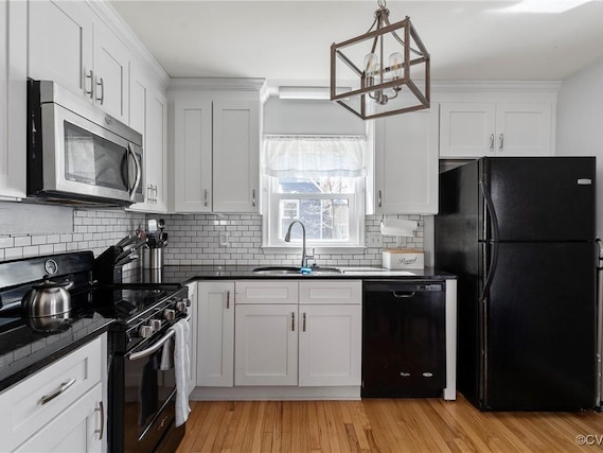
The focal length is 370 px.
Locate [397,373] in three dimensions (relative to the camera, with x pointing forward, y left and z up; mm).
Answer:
(2710, -700, -1068)

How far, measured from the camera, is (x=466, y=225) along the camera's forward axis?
8.99 feet

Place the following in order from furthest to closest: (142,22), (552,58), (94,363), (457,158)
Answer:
(457,158)
(552,58)
(142,22)
(94,363)

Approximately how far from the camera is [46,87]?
4.56 ft

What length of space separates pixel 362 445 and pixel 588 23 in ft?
9.18

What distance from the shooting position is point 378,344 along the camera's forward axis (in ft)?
8.88

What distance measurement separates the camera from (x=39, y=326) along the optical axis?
140 cm

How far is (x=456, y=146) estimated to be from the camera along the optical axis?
10.1 feet

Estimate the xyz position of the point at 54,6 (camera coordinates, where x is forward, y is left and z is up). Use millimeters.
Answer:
(1569, 1032, 917)

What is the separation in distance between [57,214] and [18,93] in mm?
841

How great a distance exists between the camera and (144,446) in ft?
5.36

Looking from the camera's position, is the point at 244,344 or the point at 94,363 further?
the point at 244,344

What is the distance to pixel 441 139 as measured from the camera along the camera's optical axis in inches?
121

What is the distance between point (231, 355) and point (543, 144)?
3.01 meters

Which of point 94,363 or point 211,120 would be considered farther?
point 211,120

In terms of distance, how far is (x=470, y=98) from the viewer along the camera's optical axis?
3.08 meters

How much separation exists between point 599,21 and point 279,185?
2.44 metres

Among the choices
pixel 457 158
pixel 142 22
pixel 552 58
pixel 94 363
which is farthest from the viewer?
pixel 457 158

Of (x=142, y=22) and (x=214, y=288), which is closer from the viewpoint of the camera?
(x=142, y=22)

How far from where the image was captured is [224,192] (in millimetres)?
3009

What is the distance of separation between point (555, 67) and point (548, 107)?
40cm

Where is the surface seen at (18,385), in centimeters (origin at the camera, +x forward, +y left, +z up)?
(98, 74, -42)

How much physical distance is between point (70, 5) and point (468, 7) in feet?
6.49
